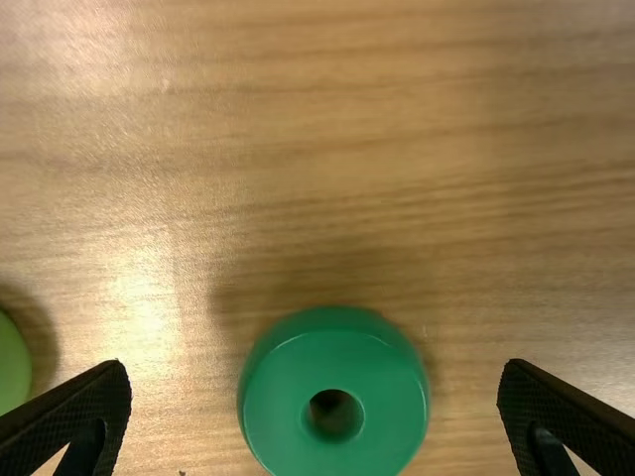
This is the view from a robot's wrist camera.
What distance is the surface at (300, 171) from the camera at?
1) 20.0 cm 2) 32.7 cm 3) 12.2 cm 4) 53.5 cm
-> 3
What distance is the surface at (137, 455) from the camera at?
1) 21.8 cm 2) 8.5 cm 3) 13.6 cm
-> 3
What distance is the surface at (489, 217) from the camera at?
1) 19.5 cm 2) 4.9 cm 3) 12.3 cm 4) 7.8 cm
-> 3
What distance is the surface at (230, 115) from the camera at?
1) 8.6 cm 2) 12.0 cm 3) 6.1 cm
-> 2
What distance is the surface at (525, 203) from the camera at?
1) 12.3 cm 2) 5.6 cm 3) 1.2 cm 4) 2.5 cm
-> 1
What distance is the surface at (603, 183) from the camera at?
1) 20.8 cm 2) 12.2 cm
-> 2
